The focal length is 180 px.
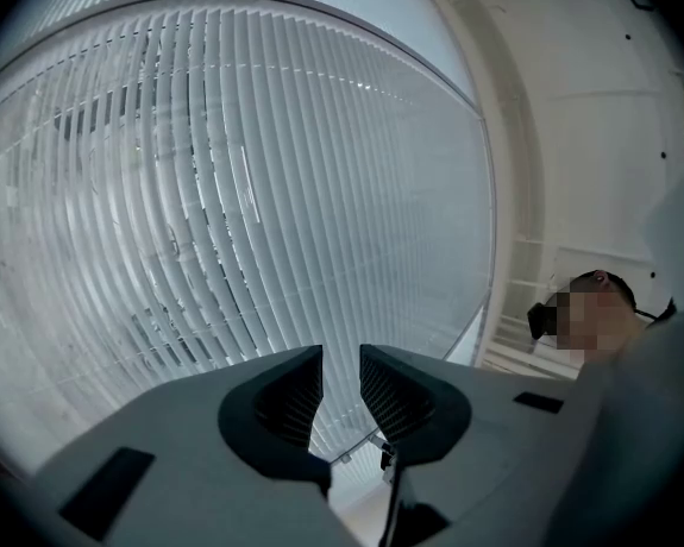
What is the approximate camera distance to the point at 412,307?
0.438 m

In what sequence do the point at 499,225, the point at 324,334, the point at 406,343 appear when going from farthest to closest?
1. the point at 499,225
2. the point at 406,343
3. the point at 324,334

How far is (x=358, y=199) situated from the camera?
283 mm

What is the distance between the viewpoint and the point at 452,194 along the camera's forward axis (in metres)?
0.480

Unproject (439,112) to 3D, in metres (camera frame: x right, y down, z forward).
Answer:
(0.305, -0.495, 0.391)

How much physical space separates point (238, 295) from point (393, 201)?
312 mm

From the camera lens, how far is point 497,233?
0.913 metres

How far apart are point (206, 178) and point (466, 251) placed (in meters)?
0.792

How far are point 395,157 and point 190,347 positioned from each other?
467 mm

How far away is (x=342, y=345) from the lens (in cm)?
32.5

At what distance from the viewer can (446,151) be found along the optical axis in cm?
43.3

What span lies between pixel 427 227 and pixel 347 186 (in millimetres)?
258

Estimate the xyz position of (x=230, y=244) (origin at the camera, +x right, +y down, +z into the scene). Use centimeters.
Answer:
(-13.3, -3.3, 19.1)

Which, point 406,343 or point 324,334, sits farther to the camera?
point 406,343

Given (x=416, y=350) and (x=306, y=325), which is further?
(x=416, y=350)

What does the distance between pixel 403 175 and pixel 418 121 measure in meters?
0.177

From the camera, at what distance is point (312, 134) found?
214 millimetres

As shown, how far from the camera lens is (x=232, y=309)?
207 millimetres

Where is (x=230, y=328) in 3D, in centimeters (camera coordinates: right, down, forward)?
(-14.5, 7.4, 20.9)

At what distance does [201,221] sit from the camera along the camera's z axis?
0.167 meters

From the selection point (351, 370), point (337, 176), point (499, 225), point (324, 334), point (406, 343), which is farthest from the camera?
point (499, 225)

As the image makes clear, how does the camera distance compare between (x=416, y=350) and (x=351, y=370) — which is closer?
(x=351, y=370)

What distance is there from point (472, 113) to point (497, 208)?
56.9cm
